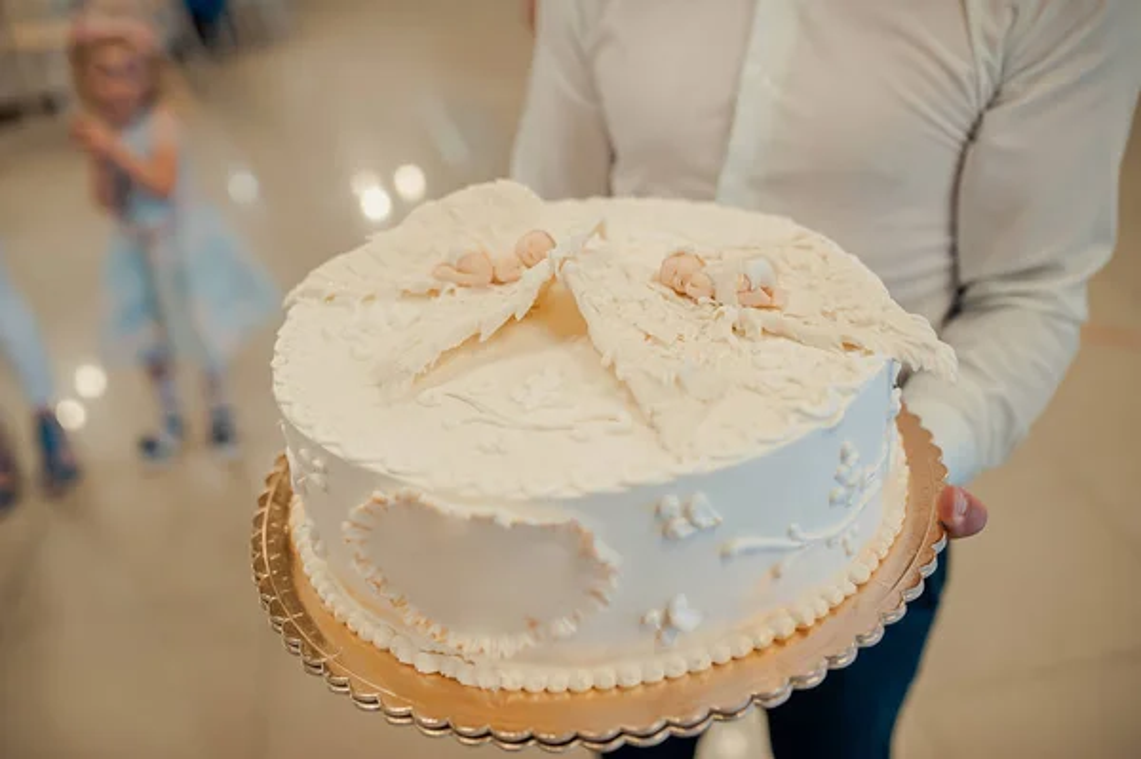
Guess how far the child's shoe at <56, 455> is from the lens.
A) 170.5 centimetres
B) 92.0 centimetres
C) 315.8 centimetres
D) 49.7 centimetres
C
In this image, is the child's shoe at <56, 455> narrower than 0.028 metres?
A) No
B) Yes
A
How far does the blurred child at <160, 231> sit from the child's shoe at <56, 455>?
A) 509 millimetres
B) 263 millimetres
A
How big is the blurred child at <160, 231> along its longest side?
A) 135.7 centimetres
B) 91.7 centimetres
B
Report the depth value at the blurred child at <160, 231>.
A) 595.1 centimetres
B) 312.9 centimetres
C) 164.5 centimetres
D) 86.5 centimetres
B
